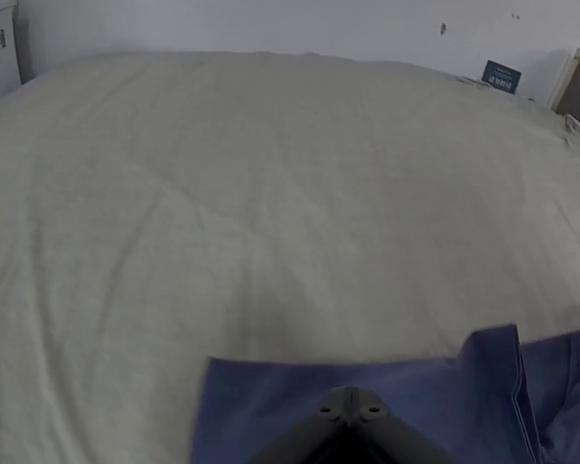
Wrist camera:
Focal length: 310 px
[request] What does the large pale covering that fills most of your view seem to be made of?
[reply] Fabric
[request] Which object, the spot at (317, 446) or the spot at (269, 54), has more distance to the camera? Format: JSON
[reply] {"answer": "spot at (269, 54)"}
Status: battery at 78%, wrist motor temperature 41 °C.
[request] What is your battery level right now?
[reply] My battery is at 78%.
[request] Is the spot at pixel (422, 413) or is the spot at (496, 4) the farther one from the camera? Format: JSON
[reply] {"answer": "spot at (496, 4)"}
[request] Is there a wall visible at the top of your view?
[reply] Yes, a pale wall runs along the top of the view.
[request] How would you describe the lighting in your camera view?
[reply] Dim and rather flat
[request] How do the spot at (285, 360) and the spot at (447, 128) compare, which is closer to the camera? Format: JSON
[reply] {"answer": "spot at (285, 360)"}
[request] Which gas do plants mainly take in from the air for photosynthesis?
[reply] Carbon dioxide
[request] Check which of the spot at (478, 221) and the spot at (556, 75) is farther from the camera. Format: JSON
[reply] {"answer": "spot at (556, 75)"}
